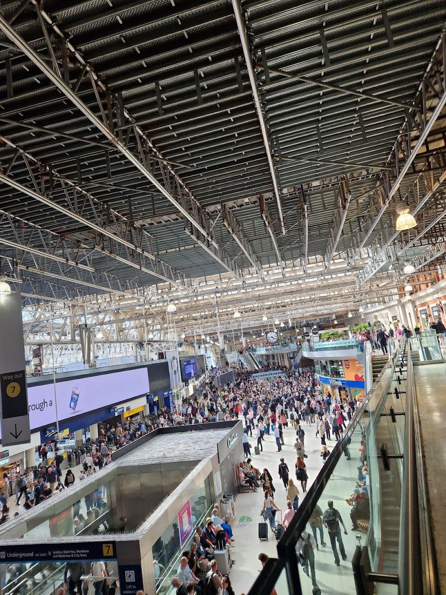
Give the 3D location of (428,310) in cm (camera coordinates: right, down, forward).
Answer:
(1919, 125, 3628)

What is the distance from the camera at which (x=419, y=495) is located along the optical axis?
3.70 metres

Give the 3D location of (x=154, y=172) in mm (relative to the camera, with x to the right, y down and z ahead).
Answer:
(-1648, -2997, 9305)

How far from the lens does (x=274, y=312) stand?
5006 cm

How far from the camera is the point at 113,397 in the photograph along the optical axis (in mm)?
22750

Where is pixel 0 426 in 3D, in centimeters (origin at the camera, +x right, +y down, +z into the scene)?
(-650, 376, 1135)

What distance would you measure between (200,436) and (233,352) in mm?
52025

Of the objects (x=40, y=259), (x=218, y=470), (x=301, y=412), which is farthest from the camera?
(x=301, y=412)

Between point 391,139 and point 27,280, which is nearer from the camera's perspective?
point 391,139

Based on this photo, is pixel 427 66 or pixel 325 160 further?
pixel 325 160

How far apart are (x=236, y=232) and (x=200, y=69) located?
27.5 feet

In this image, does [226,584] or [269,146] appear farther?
[269,146]

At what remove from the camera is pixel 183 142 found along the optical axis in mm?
9227

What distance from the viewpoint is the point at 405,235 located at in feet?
64.5

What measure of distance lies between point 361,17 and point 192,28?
272cm

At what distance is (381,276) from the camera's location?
101ft

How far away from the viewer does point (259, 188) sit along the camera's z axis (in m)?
12.3

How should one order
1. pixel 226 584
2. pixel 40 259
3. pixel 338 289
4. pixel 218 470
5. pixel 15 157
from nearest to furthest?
pixel 226 584, pixel 15 157, pixel 218 470, pixel 40 259, pixel 338 289

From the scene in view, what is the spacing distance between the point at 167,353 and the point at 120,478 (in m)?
18.0

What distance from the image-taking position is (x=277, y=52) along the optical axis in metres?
6.85

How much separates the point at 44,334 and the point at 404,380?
35099mm

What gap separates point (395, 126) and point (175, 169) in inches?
233

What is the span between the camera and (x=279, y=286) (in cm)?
3403
